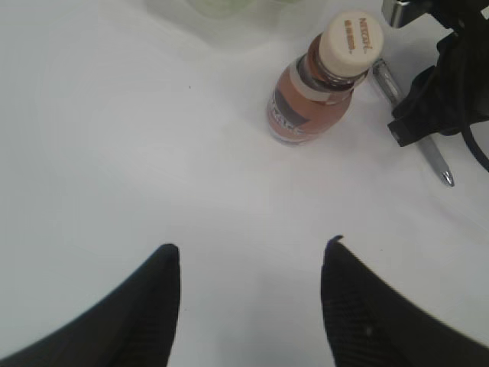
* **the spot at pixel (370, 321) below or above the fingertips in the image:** Below
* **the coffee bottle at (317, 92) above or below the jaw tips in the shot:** Above
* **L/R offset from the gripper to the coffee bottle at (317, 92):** Right: 43 millimetres
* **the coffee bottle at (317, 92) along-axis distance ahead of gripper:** 141 millimetres
